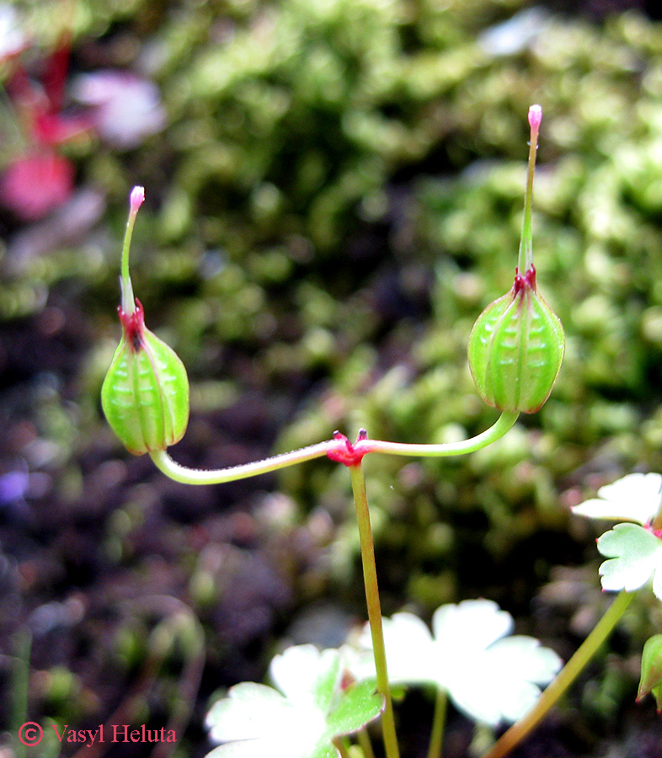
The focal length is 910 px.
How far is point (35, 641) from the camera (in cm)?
8.8
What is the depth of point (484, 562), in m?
0.080
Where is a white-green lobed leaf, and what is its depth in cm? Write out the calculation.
Location: (468, 659)
Opposite edges: (364, 632), (549, 680)
Apparent span = sqrt((549 - 364)**2 + (680 - 632)**2) = 191 px
Actual span ~ 1.2 cm
Depth = focal length * actual span / apparent span = 910 * 1.2 / 191 = 5.7 cm
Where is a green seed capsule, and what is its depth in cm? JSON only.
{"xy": [145, 388], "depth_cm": 4.7}
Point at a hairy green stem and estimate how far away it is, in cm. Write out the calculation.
Location: (329, 450)
Opposite edges: (162, 472), (516, 419)
Apparent span = sqrt((516 - 162)**2 + (472 - 419)**2) = 358 px
Actual span ~ 1.8 cm
Depth = focal length * actual span / apparent span = 910 * 1.8 / 358 = 4.6 cm
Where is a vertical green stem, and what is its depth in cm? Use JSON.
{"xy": [529, 193], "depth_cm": 4.2}
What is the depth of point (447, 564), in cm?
8.1
